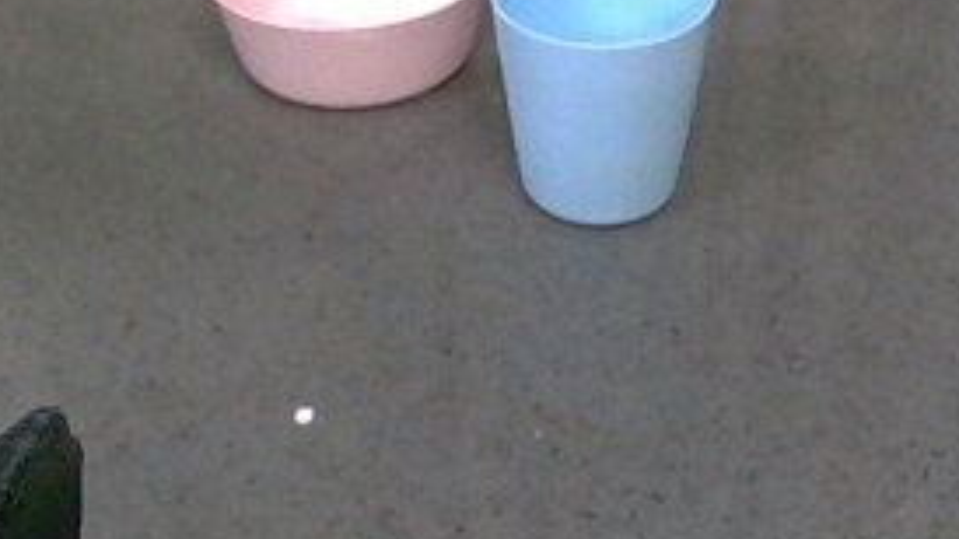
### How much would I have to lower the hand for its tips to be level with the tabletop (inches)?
The tips are 9 inches up.

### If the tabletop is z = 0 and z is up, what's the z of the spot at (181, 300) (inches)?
Its height is 0 inches.

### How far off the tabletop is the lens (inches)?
The camera is at 12 inches.

